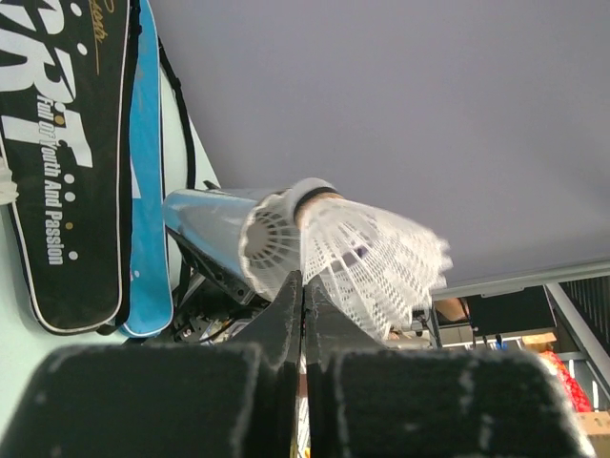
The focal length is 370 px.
[request] Estimate how far from the lens point (575,378) is. (Unit: cm) Leave out the unit.
[reply] 401.2
[request] What's the depth to point (536,312) in cm? Leave out the unit.
[reply] 97.6
[request] What's the range from the camera to point (470,250) in cm? Leave out the unit.
[reply] 89.7
